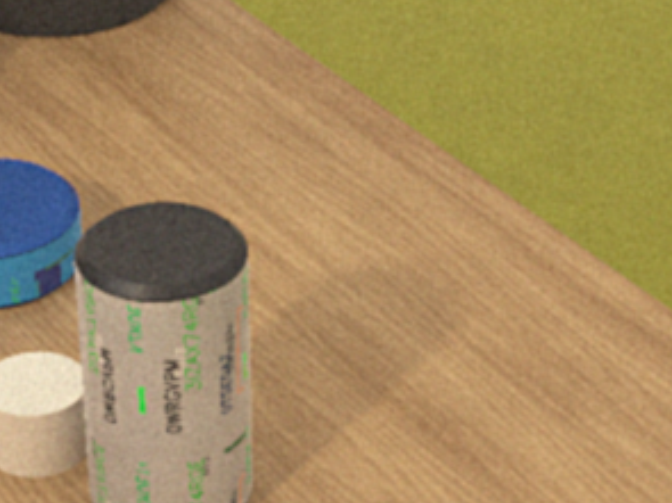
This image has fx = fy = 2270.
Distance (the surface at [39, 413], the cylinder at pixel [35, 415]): 0.1 in
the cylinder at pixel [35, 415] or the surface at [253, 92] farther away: The surface at [253, 92]
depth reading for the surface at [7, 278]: 40.1 in
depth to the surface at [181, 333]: 33.1 in
